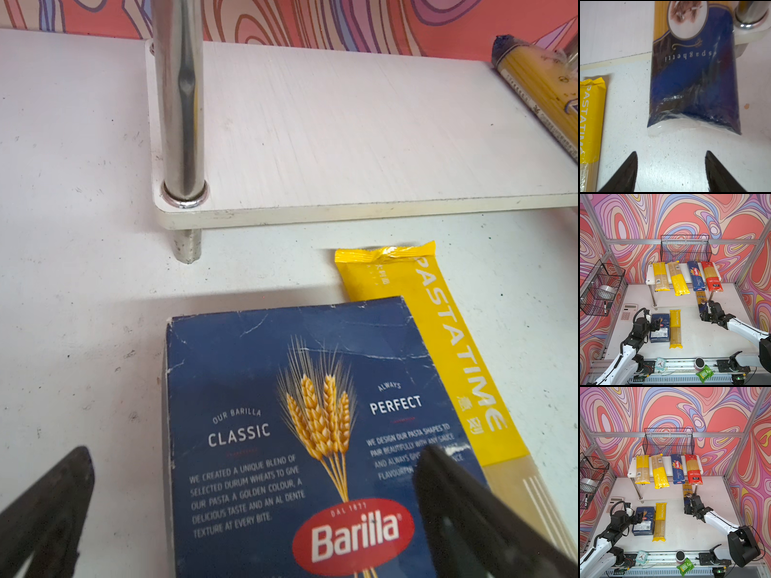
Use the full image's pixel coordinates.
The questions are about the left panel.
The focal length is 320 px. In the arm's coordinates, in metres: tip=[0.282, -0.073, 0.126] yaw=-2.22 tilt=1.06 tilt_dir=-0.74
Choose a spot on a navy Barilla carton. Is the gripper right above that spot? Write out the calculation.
Navy Barilla carton: at (286, 400)
Where the gripper would land: (231, 483)
Offset right in the picture: about 0.025 m
Offset up in the picture: about 0.033 m
Picture right, in the arm's axes = (cos(yaw), sin(yaw)) = (cos(-2.22), sin(-2.22)) = (-0.605, -0.797)
Picture up, in the arm's axes = (-sin(yaw), cos(yaw)) = (0.797, -0.605)
Move = offset right * picture right + offset up * picture up = 0.025 * (-0.605, -0.797) + 0.033 * (0.797, -0.605) = (0.011, -0.040) m
Target = tip + move = (0.282, -0.073) + (0.011, -0.040) = (0.293, -0.113) m
Distance to move = sqrt(0.011^2 + (-0.040)^2) = 0.041 m
Lined up (within 0.02 m)? 0.041 >= 0.02, so no
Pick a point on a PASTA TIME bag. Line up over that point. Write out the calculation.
PASTA TIME bag: at (451, 351)
Where the gripper would land: (231, 483)
Offset right in the picture: about 0.154 m
Offset up in the picture: about 0.077 m
Picture right, in the arm's axes = (cos(yaw), sin(yaw)) = (cos(-2.22), sin(-2.22)) = (-0.605, -0.797)
Picture up, in the arm's axes = (-sin(yaw), cos(yaw)) = (0.797, -0.605)
Move = offset right * picture right + offset up * picture up = 0.154 * (-0.605, -0.797) + 0.077 * (0.797, -0.605) = (-0.032, -0.169) m
Target = tip + move = (0.282, -0.073) + (-0.032, -0.169) = (0.250, -0.242) m
Distance to move = sqrt((-0.032)^2 + (-0.169)^2) = 0.172 m
Lined up already (within 0.02 m)? 0.172 >= 0.02, so no
